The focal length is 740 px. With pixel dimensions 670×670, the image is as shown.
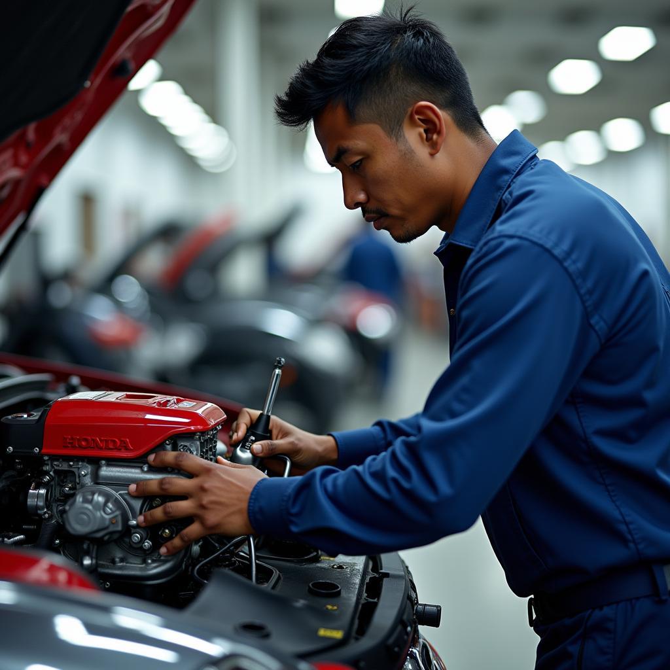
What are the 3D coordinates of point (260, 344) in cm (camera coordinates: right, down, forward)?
(-49, 6, 489)

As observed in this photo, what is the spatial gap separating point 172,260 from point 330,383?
8.57 feet

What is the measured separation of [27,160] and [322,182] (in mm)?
20839

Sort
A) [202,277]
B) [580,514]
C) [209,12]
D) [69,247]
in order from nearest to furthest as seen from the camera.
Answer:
[580,514]
[202,277]
[209,12]
[69,247]

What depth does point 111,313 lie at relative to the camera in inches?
227

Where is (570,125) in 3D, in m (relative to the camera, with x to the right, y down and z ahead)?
(5.76, -5.12, 18.08)

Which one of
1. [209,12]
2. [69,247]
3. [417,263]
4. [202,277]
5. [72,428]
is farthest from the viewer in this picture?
[417,263]

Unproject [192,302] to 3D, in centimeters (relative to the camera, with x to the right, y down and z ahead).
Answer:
(-129, -29, 666)

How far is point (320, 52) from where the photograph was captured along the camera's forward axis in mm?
1336

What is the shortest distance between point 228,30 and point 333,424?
612cm

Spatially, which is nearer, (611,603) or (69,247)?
(611,603)

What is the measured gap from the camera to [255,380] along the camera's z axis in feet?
16.3

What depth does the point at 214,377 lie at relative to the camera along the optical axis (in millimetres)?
5141

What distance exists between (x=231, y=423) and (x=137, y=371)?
3970mm

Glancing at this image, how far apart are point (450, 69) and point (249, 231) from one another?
19.8 ft

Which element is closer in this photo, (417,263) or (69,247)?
(69,247)

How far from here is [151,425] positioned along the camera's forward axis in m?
1.41

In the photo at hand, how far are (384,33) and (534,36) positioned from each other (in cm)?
1148

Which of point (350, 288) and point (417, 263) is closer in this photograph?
point (350, 288)

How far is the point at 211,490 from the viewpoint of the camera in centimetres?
122

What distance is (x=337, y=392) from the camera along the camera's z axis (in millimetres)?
4902

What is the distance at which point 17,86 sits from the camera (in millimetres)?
1460

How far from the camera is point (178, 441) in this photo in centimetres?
143
